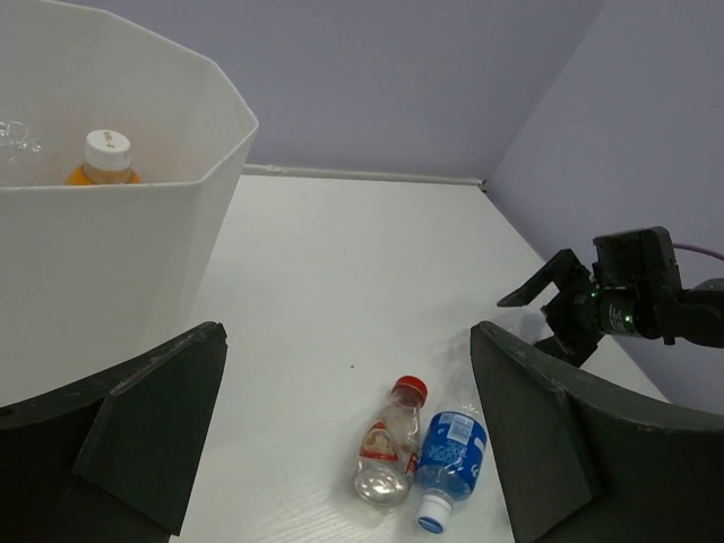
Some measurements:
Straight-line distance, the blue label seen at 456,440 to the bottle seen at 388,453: 7.6 cm.
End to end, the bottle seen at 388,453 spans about 14.4 cm.
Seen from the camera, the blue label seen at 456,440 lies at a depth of 45.0 cm.
